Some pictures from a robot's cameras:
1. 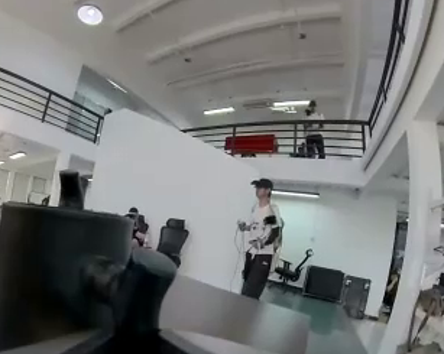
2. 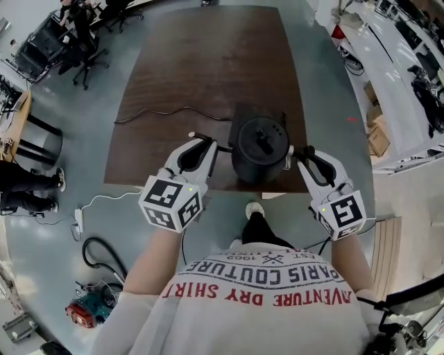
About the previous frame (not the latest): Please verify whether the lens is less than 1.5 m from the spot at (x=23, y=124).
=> no
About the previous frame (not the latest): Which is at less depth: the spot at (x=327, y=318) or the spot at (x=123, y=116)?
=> spot at (x=327, y=318)
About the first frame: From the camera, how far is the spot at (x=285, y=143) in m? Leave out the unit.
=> 5.41
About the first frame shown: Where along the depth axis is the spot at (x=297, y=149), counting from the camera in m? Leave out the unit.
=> 5.17
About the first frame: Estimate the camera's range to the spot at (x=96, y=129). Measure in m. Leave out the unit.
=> 4.97
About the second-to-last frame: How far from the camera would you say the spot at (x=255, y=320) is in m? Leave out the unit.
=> 0.76
